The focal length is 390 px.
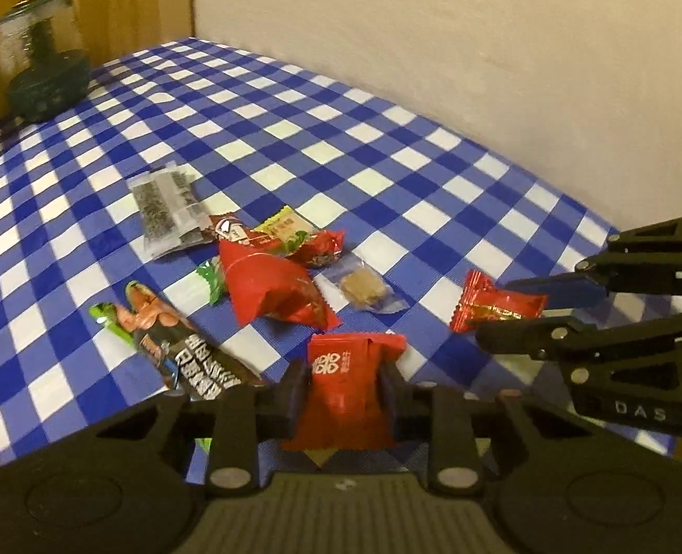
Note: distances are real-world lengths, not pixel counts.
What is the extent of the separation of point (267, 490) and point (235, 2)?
62.3cm

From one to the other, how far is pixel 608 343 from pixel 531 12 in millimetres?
288

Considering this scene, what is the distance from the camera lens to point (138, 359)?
19.2cm

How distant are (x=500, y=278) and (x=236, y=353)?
17.7 centimetres

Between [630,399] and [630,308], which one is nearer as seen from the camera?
[630,399]

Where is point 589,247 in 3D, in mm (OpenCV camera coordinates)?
(209, -24, 277)

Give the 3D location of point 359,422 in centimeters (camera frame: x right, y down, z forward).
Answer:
(0.7, 5.2, 13.3)

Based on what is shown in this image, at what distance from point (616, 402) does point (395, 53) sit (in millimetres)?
387

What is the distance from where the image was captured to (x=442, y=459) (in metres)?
0.066

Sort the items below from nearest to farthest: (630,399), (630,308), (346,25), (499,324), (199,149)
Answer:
(630,399) < (499,324) < (630,308) < (199,149) < (346,25)

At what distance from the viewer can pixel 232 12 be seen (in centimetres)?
47.9

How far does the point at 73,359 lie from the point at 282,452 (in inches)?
5.32

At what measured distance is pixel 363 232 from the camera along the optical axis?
26.6 centimetres

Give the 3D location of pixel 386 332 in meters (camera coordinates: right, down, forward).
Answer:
(0.026, 0.031, 0.217)

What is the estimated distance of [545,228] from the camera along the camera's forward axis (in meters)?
0.287

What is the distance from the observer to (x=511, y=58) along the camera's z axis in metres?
0.285

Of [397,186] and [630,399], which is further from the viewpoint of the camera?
[397,186]

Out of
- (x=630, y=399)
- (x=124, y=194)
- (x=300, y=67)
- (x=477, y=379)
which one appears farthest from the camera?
(x=300, y=67)

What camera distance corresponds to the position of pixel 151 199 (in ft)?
0.802

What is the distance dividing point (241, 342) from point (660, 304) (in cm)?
32.4

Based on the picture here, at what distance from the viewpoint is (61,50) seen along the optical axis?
324 millimetres

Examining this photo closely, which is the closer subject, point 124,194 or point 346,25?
point 124,194

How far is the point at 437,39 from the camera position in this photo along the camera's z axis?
12.68 inches
